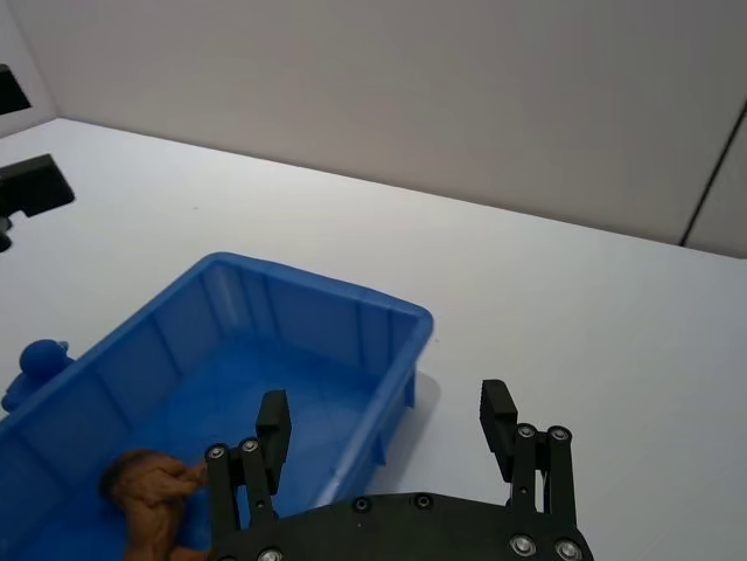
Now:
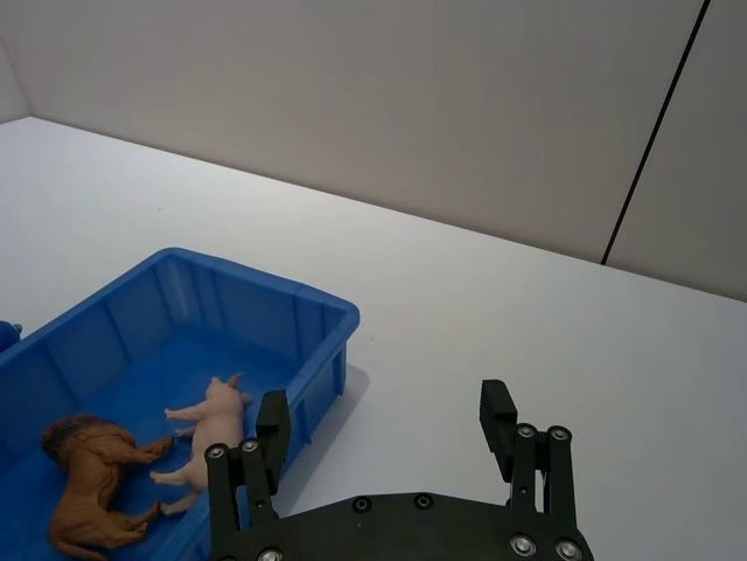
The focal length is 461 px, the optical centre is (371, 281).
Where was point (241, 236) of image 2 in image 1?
[283, 233]
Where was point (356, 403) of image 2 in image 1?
[429, 417]
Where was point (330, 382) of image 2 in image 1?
[402, 395]
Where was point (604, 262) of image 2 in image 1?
[682, 243]
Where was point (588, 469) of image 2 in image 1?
[705, 489]
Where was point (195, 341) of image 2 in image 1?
[247, 351]
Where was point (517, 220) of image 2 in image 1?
[582, 201]
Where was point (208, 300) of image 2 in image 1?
[259, 307]
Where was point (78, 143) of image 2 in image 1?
[108, 142]
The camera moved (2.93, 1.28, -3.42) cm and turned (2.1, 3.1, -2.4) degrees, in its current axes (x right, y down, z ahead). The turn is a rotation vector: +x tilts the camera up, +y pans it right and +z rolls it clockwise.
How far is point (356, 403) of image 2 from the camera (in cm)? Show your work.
In image 1: (429, 417)
Lens distortion: small
With the camera's turn undone = (429, 417) rotated by (-2.1, -3.1, 2.4) degrees = (398, 437)
Shift in x = 398 - 356 = 42 px
Pixels from centre = 398 - 371 = 27 px
Depth = (focal length * move right - pixels from centre * move ahead) / shift = (461 * 2.93 - 27 * (-3.42)) / 42 = (1350.73 - (-92.34)) / 42 = 1443.07 / 42 = 34.4 cm
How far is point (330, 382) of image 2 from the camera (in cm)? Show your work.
In image 1: (402, 395)
Lens distortion: small
With the camera's turn undone = (402, 395) rotated by (-2.1, -3.1, 2.4) degrees = (372, 414)
Shift in x = 372 - 330 = 42 px
Pixels from centre = 372 - 371 = 1 px
Depth = (focal length * move right - pixels from centre * move ahead) / shift = (461 * 2.93 - 1 * (-3.42)) / 42 = (1350.73 - (-3.42)) / 42 = 1354.15 / 42 = 32.2 cm
